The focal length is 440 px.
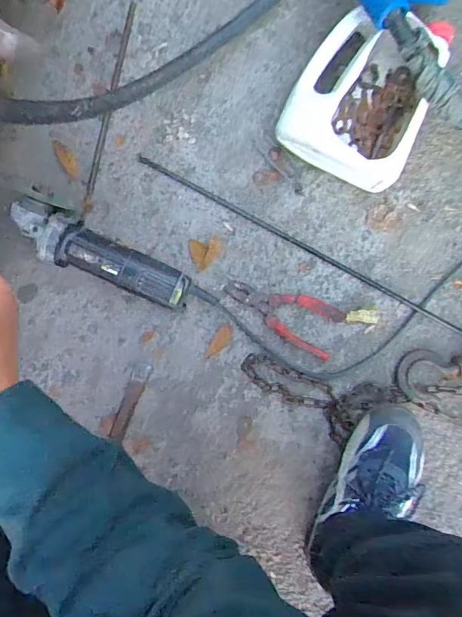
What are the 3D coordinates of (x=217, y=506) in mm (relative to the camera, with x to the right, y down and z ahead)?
(-21, 301, 674)

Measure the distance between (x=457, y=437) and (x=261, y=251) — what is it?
16.10 inches

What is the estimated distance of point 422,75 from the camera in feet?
1.82

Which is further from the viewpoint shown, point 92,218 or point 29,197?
point 92,218

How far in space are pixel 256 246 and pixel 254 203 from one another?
0.213 ft

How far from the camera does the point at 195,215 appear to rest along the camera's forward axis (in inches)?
26.35

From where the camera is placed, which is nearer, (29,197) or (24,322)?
(29,197)

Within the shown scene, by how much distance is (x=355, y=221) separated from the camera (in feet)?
2.20

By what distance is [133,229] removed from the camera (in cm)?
66.9

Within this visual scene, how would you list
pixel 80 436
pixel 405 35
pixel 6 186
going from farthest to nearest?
pixel 6 186 > pixel 405 35 > pixel 80 436

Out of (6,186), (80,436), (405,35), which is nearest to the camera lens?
(80,436)

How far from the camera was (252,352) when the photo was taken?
66.8 centimetres

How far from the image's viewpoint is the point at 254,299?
2.163 ft

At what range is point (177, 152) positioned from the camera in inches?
26.33

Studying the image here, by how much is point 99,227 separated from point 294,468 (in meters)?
0.47

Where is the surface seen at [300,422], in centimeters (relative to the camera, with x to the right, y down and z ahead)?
(10.4, 17.0, 66.6)

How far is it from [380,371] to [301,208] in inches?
10.73

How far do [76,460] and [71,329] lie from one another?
0.40 metres

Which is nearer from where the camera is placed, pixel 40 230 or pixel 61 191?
pixel 40 230

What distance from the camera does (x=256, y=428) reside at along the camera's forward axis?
0.67m

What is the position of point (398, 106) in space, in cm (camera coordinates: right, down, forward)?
(24.4, -29.4, 64.7)

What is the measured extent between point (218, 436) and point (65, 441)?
1.273 ft

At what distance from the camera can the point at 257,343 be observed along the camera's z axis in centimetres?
66.5
